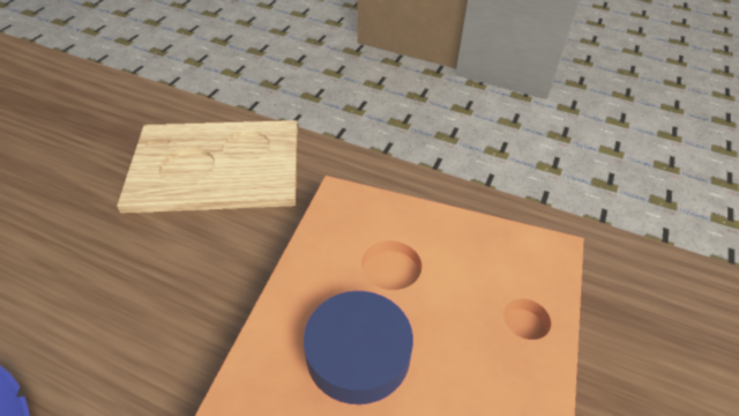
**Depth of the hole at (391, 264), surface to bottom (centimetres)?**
1cm

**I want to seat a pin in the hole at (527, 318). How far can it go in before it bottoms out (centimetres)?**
1cm

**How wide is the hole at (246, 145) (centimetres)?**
4cm

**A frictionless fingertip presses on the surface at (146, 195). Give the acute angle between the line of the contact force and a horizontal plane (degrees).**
90 degrees

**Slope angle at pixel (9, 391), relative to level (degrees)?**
35 degrees

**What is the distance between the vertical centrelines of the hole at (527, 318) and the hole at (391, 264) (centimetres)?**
8cm

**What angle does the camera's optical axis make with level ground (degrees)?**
47 degrees

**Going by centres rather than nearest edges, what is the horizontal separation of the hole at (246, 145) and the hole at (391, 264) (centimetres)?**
17cm

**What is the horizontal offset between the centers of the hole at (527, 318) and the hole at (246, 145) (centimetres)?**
25cm

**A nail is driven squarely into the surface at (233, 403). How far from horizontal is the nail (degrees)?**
90 degrees

